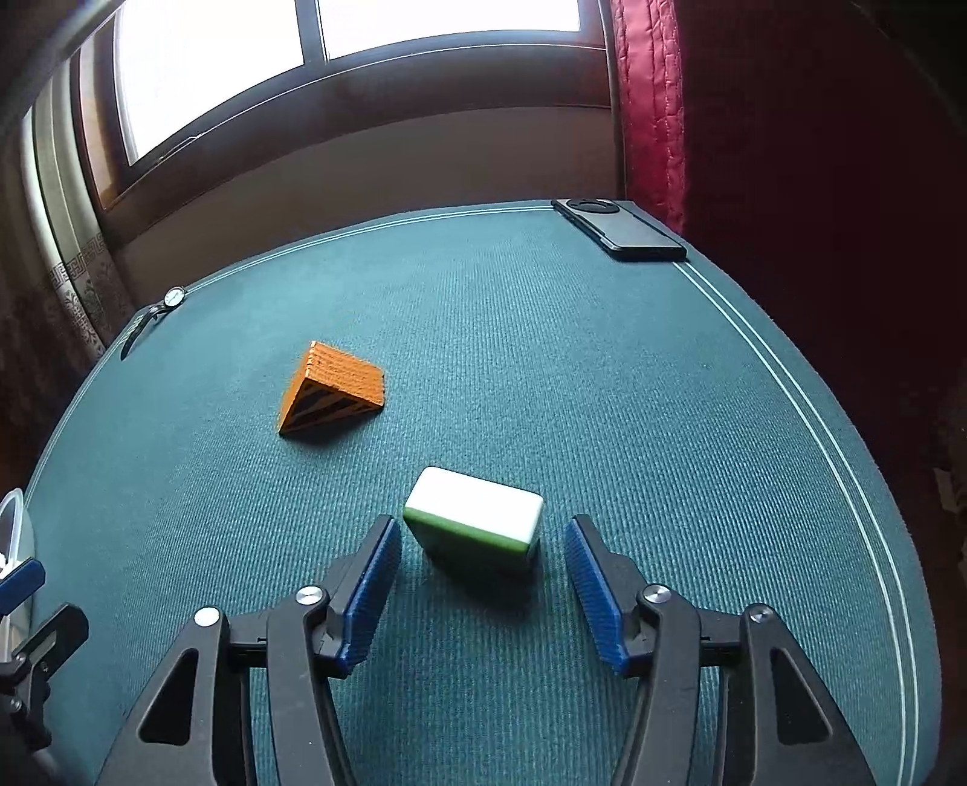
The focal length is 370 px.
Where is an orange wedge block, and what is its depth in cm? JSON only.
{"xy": [330, 390], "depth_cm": 16.1}
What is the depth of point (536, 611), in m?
0.112
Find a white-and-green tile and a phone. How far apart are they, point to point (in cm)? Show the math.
White-and-green tile: pixel (473, 514), depth ≈ 10.6 cm
Phone: pixel (620, 228), depth ≈ 29.8 cm
Difference across the image ≈ 24.7 cm
Depth difference = 29.8 - 10.6 = 19.2 cm
Total distance = sqrt(difference across the image^2 + depth difference^2) = sqrt(24.7^2 + 19.2^2) = 31.3 cm
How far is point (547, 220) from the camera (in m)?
0.341
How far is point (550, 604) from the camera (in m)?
0.113
